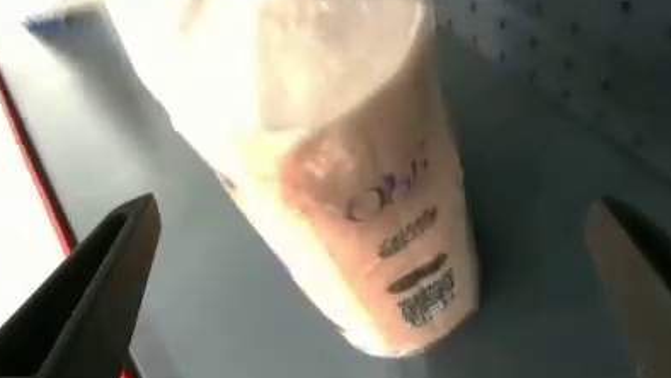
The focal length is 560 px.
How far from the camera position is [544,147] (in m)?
0.318

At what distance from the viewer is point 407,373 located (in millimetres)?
267

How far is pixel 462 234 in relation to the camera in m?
0.211

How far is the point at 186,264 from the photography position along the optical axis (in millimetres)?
337

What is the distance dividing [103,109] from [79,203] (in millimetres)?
87

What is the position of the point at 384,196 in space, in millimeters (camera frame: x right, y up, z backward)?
(13, -2, -157)

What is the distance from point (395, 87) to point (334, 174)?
26mm

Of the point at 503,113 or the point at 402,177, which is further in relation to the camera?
the point at 503,113

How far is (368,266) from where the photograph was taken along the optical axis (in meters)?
0.184

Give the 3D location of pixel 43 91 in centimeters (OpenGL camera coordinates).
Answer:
(-24.5, 8.2, -47.0)

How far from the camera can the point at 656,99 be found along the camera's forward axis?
0.275 metres

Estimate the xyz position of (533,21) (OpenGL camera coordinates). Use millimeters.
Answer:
(110, 93, -321)

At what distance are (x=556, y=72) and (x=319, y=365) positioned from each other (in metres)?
0.209

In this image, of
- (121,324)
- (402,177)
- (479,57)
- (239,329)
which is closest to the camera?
(121,324)

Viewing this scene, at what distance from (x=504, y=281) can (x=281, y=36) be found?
0.196 metres

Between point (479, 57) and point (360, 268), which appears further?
point (479, 57)

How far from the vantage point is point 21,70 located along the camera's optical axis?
1.629 feet

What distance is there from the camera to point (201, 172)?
374mm

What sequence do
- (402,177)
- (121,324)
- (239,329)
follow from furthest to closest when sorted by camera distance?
(239,329), (402,177), (121,324)

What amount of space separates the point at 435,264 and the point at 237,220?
0.555ft

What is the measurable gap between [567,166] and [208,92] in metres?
0.234

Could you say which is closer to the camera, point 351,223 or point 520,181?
point 351,223

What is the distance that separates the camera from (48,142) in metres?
0.433
